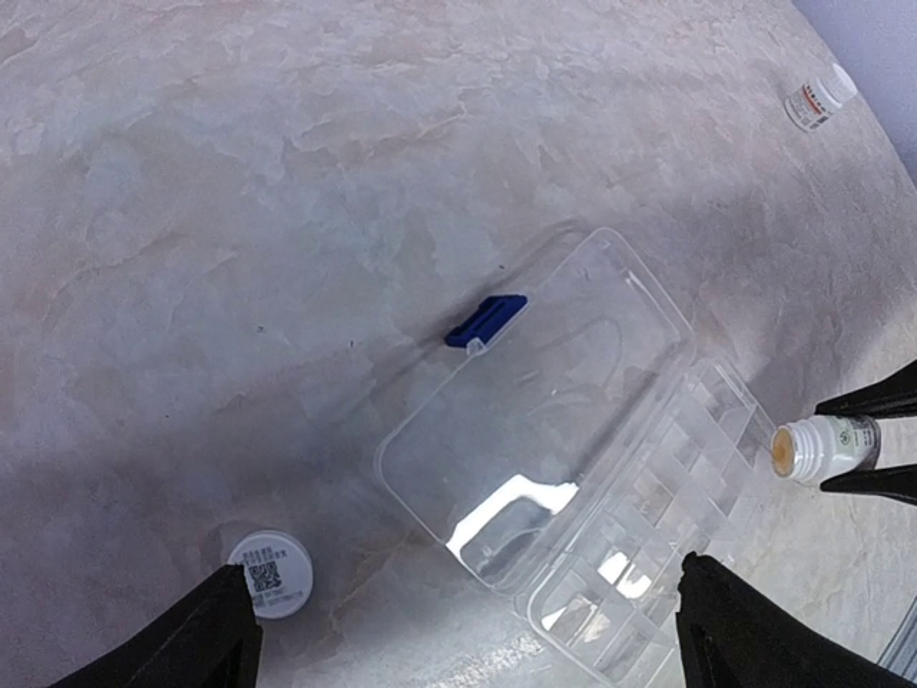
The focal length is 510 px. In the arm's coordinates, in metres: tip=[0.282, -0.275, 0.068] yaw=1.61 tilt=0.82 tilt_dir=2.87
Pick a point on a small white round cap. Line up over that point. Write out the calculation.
Small white round cap: pixel (275, 559)
Spot straight below the gripper: (406, 562)
Error right in the image ≈ -0.041 m
Error up in the image ≈ 0.002 m
Image right, in the arm's axes = (cos(yaw), sin(yaw)) = (cos(1.61), sin(1.61)) = (-0.039, 0.999)
Image up, in the arm's axes = (-sin(yaw), cos(yaw)) = (-0.999, -0.039)
Move = error right × image right + error up × image up = -0.041 × (-0.039, 0.999) + 0.002 × (-0.999, -0.039) = (0.000, -0.041) m
Goal = tip + move = (0.282, -0.275) + (0.000, -0.041) = (0.282, -0.316) m
Distance to move = √(0.000² + (-0.041)²) = 0.041 m
Already lined up (within 0.02 m)? 0.041 ≥ 0.02, so no
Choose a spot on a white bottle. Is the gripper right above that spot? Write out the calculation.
White bottle: pixel (820, 99)
Spot straight below the gripper: (406, 562)
Error right in the image ≈ 0.295 m
Error up in the image ≈ 0.279 m
Image right, in the arm's axes = (cos(yaw), sin(yaw)) = (cos(1.61), sin(1.61)) = (-0.039, 0.999)
Image up, in the arm's axes = (-sin(yaw), cos(yaw)) = (-0.999, -0.039)
Move = error right × image right + error up × image up = 0.295 × (-0.039, 0.999) + 0.279 × (-0.999, -0.039) = (-0.290, 0.284) m
Goal = tip + move = (0.282, -0.275) + (-0.290, 0.284) = (-0.008, 0.009) m
Distance to move = √((-0.290)² + 0.284²) = 0.406 m
Lined up (within 0.02 m)? 0.406 ≥ 0.02, so no
